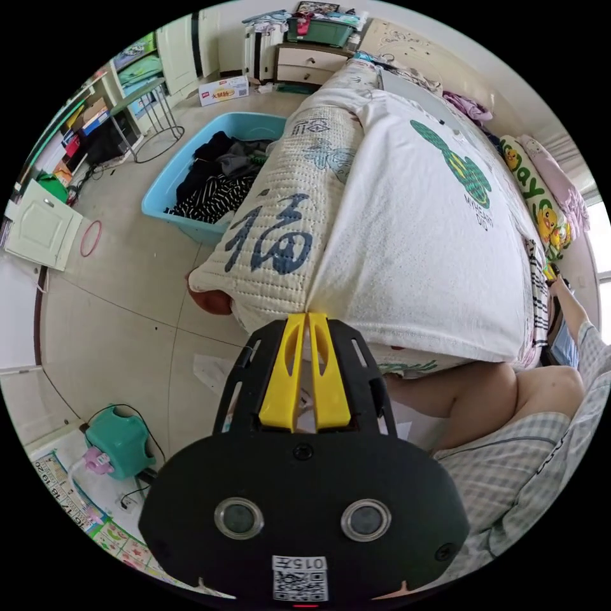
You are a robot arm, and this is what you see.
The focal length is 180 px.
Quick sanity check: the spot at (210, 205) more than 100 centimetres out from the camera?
No.
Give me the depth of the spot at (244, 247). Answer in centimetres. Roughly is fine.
The camera is 15 centimetres from the spot at (244, 247).
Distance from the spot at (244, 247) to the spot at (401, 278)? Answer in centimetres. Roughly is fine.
Looks like 15 centimetres.
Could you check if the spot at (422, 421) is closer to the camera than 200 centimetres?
Yes.
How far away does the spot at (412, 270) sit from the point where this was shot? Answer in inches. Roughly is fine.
Roughly 6 inches.
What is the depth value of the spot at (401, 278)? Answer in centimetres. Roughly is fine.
I'd say 15 centimetres.
